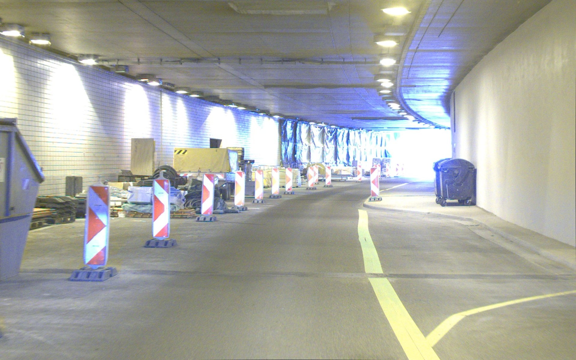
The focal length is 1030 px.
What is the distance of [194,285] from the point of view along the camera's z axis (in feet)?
41.2

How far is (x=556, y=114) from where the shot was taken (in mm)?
19247

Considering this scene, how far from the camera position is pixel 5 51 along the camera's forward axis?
23.5 metres

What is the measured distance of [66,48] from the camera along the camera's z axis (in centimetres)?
2762

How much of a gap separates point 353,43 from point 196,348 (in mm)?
17722

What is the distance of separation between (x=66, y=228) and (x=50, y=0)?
5.26 metres

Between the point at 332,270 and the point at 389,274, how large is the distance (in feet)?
2.80

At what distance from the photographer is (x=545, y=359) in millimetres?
8261

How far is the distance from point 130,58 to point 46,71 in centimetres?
397

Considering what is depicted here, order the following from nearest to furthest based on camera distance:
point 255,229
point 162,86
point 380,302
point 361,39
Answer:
point 380,302 → point 255,229 → point 361,39 → point 162,86

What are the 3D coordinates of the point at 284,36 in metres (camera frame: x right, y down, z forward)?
(-0.04, -3.28, 24.17)

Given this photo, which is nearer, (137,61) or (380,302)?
(380,302)

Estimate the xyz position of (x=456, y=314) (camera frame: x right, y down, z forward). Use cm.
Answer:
(173, 140, 1042)

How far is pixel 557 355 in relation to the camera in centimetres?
832

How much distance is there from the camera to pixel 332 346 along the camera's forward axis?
28.0 feet

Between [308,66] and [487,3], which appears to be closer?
[487,3]

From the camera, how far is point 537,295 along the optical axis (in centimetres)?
1205

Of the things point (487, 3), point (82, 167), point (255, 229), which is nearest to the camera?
point (487, 3)

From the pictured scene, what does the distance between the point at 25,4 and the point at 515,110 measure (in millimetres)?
11654

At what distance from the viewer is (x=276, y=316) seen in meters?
10.1

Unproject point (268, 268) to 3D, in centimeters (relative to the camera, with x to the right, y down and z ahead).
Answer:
(-25, 130, 1458)

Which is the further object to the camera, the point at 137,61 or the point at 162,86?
the point at 162,86

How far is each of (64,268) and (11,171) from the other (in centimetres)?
198
